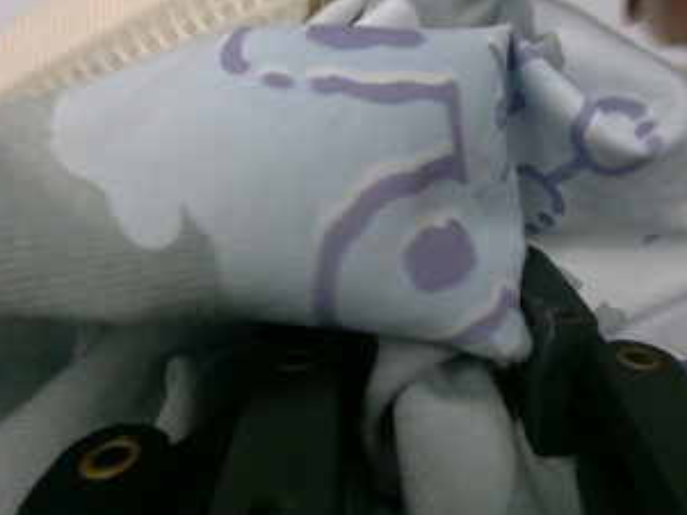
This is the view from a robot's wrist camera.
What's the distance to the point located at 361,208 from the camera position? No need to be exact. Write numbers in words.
sixty-seven millimetres
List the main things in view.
Patterned pale blue fabric, black gripper fingers, a beige textured material
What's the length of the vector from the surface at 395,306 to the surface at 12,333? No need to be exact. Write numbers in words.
fifty-six millimetres
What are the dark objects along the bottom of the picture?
Black gripper fingers with brass-coloured fittings
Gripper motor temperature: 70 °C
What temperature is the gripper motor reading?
70 °C
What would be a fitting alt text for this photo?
Close-up of black gripper jaws against folded, pale blue fabric with a purple printed pattern.
